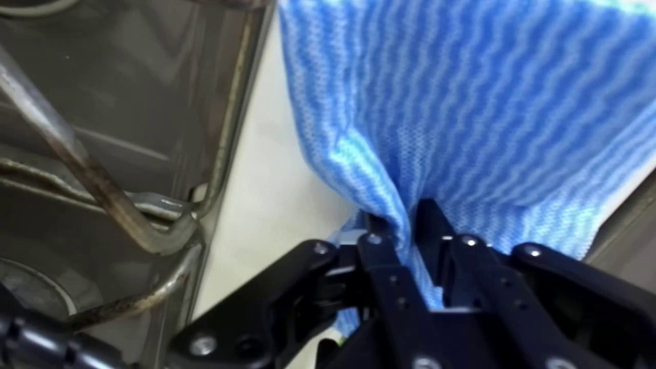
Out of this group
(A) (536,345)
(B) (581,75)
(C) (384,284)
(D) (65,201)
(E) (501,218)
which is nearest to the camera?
(A) (536,345)

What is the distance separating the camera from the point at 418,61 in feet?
0.406

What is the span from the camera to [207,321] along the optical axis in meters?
0.089

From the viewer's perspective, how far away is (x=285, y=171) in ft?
0.543

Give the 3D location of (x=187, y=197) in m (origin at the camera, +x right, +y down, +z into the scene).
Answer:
(-0.072, 0.006, 0.190)

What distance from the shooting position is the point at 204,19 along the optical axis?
148 mm

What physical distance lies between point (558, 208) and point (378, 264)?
84 mm

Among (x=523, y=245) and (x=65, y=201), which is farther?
(x=65, y=201)

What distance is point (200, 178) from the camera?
18.4 centimetres

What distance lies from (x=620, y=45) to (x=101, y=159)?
0.701 feet

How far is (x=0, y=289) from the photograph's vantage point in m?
0.157

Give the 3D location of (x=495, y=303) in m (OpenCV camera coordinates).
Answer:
(0.040, 0.028, 0.090)

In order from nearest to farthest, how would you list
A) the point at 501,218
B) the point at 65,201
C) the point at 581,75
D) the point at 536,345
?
the point at 536,345, the point at 581,75, the point at 501,218, the point at 65,201

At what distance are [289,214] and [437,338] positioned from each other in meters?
0.111

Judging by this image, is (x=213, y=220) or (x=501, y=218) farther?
(x=213, y=220)

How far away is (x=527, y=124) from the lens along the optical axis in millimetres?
128

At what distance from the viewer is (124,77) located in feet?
0.546

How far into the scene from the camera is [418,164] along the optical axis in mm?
141

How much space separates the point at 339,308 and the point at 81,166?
0.329 feet

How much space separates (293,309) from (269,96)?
84 millimetres

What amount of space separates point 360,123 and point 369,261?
5.0cm

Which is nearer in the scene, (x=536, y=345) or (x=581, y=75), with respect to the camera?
(x=536, y=345)

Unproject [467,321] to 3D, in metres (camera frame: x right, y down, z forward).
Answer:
(0.034, 0.033, 0.092)
